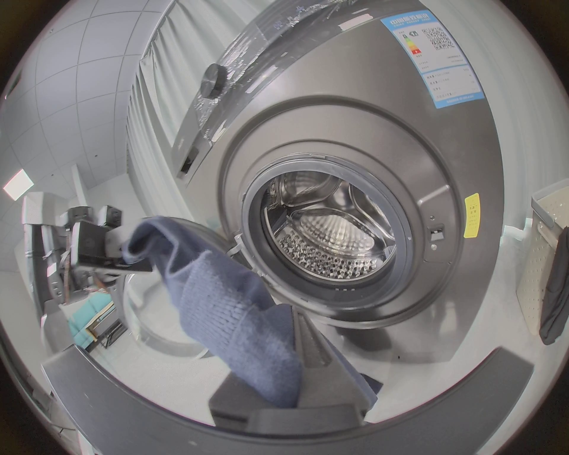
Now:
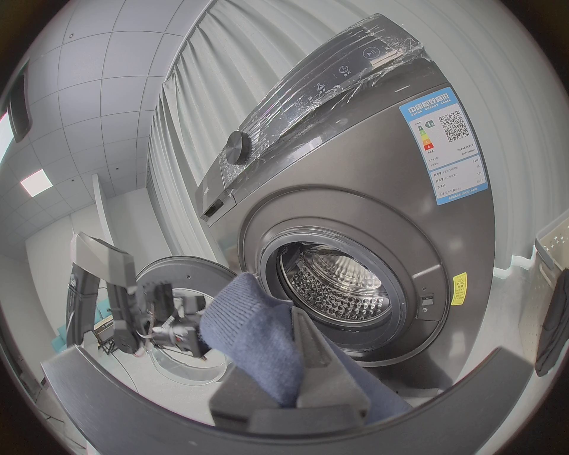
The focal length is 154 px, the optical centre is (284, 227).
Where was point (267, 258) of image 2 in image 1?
[250, 204]
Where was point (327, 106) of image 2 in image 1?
[307, 23]
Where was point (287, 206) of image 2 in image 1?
[268, 133]
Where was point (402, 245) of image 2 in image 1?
[404, 160]
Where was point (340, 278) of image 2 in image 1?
[331, 242]
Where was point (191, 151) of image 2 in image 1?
[170, 125]
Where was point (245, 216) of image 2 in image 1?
[223, 157]
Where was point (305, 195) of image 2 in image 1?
[288, 116]
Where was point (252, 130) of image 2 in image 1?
[228, 62]
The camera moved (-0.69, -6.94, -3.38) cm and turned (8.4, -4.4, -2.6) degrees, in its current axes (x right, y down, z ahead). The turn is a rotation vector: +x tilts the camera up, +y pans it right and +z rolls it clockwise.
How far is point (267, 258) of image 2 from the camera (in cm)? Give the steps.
In image 1: (250, 204)
Lens distortion: small
With the camera's turn undone = (250, 204) rotated by (-8.4, 4.4, 2.6) degrees = (263, 226)
Parallax in y = 226 − 258 = -32 px
Pixels from centre = 226 − 227 = -1 px
Depth = (focal length × move down − pixels from centre × move ahead) / parallax = (154 × (-6.94) − (-1) × (-3.38)) / (-32) = (-1068.76 − 3.38) / (-32) = -1072.14 / (-32) = 33.5 cm
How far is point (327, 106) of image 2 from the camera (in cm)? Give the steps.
In image 1: (307, 23)
Lens distortion: too large to triangulate
Estimated depth ≈ 14.4 cm
